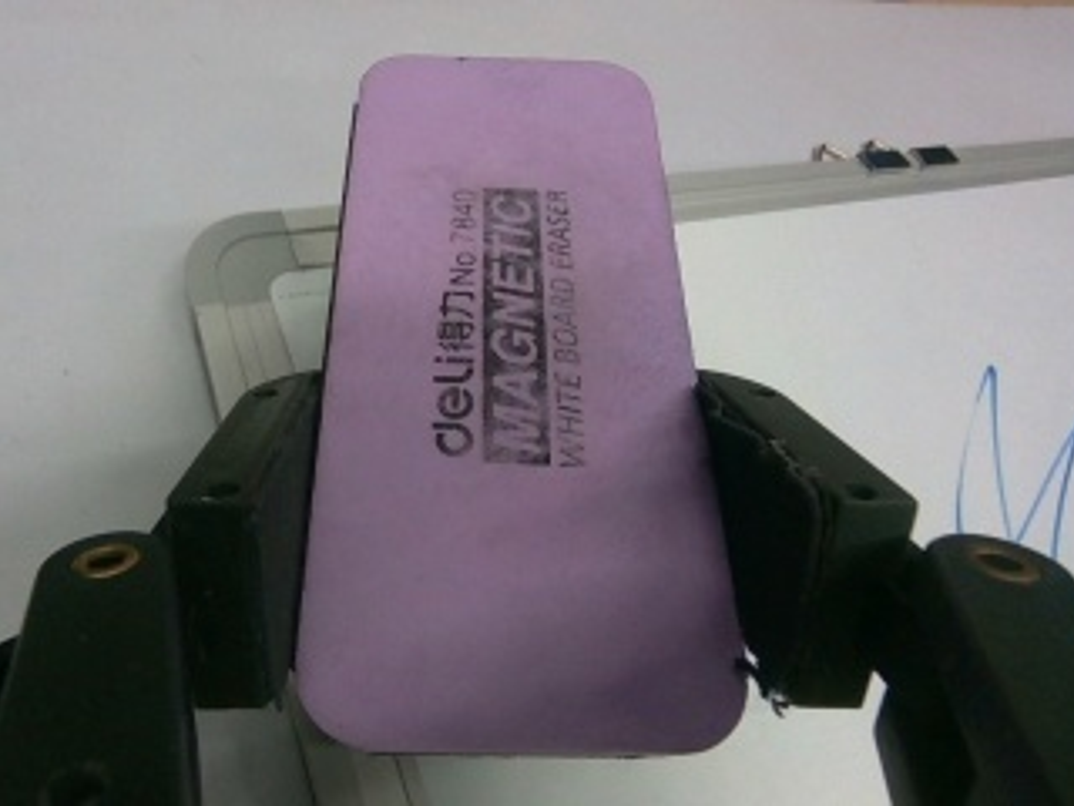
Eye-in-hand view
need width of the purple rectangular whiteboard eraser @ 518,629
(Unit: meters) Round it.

0.05 metres.

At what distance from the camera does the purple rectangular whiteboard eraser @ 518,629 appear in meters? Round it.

0.08 metres.

